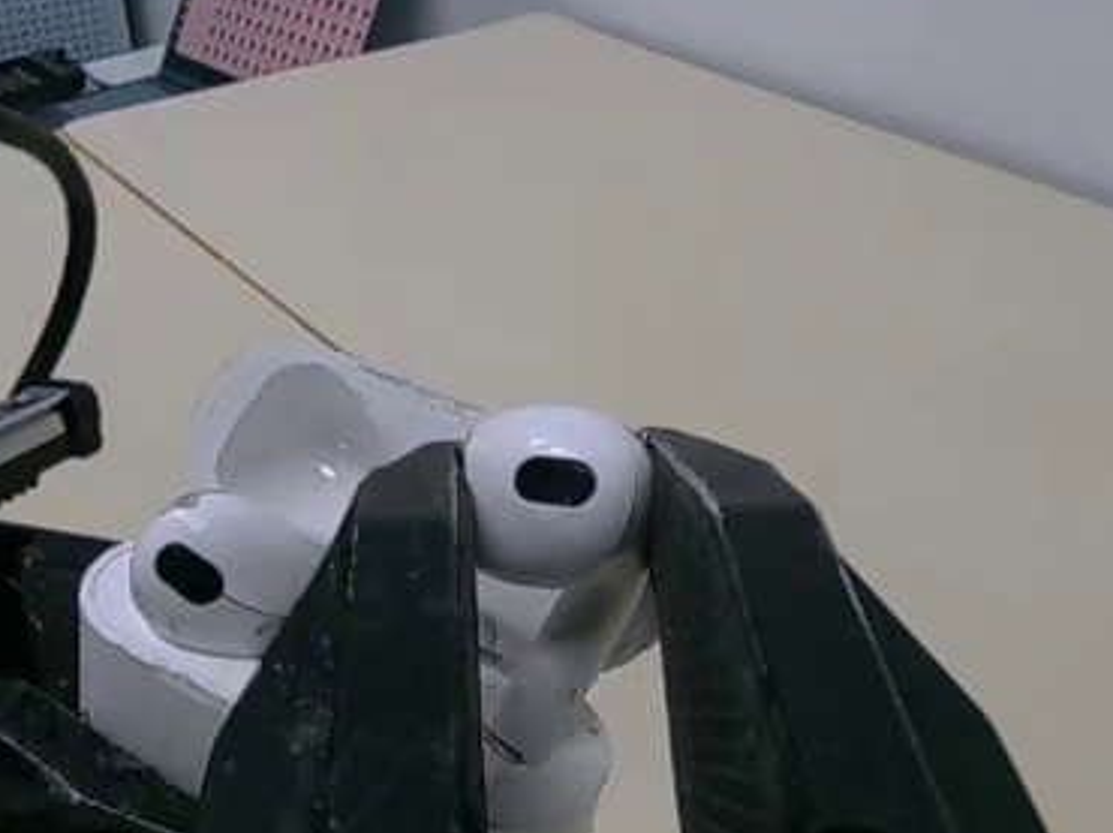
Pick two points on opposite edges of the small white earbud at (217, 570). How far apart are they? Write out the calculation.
Real size ≈ 1.4 cm
Endpoints: (175, 641), (255, 507)
Apparent size = √((255 − 175)² + (641 − 507)²) = 156 px
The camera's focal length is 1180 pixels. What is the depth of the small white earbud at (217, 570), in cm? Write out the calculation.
Distance from the camera = focal length × real size / apparent size = 1180 × 1.4 / 156 = 10.6 cm
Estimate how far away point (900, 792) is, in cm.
6.2
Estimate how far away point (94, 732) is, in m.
0.103
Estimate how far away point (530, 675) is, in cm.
10.1
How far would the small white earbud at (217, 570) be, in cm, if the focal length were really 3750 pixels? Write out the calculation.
Distance from the camera = focal length × real size / apparent size = 3750 × 1.4 / 156 = 33.7 cm
